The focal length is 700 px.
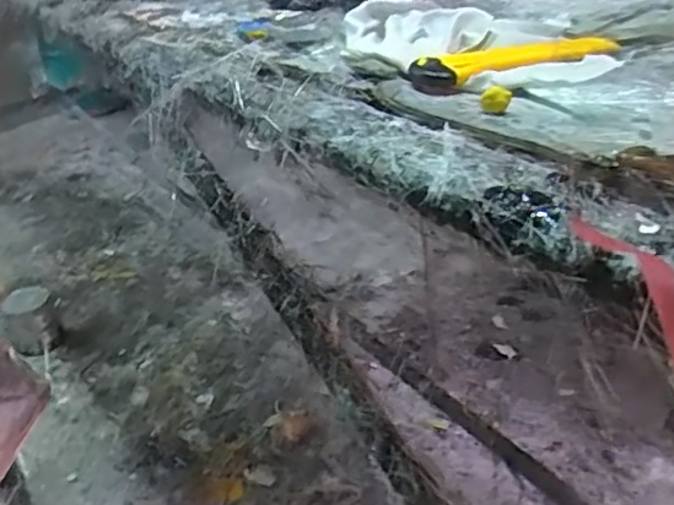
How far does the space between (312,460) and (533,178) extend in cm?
92.4

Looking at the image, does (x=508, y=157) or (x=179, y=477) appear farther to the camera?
(x=179, y=477)

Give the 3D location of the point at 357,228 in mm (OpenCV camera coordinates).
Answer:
(52, -59, 1741)

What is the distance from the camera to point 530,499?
102.8cm

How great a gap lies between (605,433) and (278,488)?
1.725 feet

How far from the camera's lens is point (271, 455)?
45.38 inches

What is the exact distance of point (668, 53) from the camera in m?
0.446

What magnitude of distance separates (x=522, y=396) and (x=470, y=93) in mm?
901

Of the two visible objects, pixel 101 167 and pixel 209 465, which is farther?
pixel 101 167

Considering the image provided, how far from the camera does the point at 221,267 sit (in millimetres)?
1676

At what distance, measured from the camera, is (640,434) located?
110.7 cm

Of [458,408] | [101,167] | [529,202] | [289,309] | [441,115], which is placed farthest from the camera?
[101,167]

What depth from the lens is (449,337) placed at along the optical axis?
54.43 inches

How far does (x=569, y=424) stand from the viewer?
3.765 ft

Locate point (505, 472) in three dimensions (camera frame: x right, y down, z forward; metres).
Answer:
(0.254, 0.333, 1.064)

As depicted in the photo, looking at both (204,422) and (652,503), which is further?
(204,422)

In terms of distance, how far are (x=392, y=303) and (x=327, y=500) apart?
50.8 cm

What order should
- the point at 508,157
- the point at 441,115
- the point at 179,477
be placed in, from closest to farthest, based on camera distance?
1. the point at 508,157
2. the point at 441,115
3. the point at 179,477

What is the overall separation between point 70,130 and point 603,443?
2.093 m

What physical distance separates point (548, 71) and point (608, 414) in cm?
86.6

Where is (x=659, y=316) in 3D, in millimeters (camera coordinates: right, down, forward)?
(112, 22, 244)

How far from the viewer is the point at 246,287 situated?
1547 mm

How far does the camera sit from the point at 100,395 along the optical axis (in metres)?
1.332
